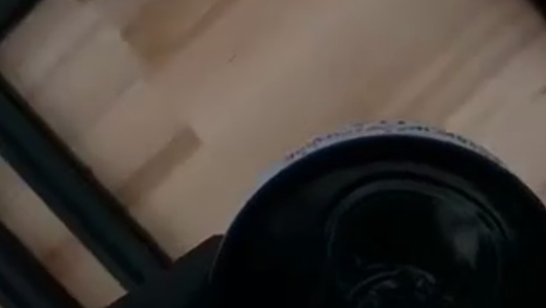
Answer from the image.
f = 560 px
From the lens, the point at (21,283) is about 29.1 centimeters away.
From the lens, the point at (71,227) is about 28.6 centimeters away.
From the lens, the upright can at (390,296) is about 8.2 centimeters away.
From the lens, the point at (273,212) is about 8.4 centimeters away.
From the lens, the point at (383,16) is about 27.0 centimeters away.
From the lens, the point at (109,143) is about 29.9 centimeters away.
